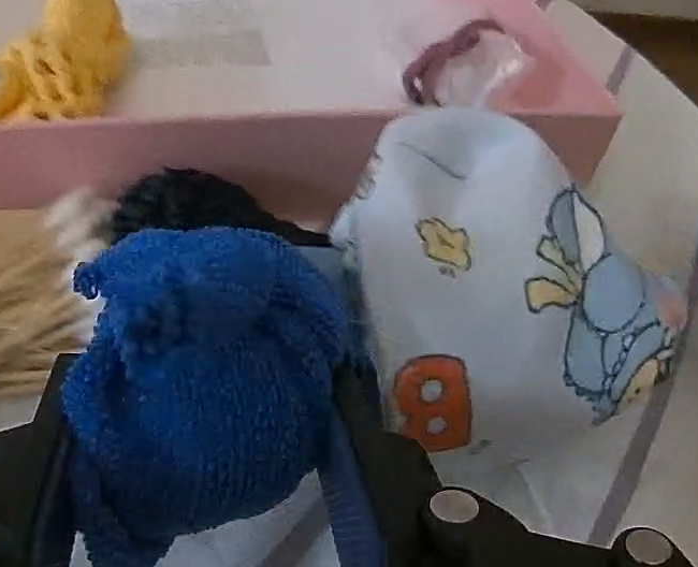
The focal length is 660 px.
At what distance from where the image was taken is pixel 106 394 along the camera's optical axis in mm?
94

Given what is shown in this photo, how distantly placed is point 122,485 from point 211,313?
0.096ft

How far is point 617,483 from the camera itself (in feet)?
0.670

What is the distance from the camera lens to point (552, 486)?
19.6cm

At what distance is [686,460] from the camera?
216 mm

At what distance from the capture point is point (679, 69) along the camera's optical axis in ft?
6.359

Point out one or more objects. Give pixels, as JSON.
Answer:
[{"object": "printed baby hat", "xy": [509, 297]}, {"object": "pink tray", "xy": [200, 155]}, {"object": "yellow crochet toy", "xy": [47, 67]}]

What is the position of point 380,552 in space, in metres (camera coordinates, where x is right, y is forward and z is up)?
(0.005, 0.078, -0.033)

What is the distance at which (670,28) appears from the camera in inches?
78.14

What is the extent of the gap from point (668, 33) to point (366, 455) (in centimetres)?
237.5

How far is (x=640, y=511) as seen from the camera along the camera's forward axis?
0.654ft

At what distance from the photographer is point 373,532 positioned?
0.268 feet

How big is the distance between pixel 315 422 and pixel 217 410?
0.016 metres

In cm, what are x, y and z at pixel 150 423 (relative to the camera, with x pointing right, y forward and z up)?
(-2.8, 9.5, -2.1)

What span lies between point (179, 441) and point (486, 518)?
0.045 meters
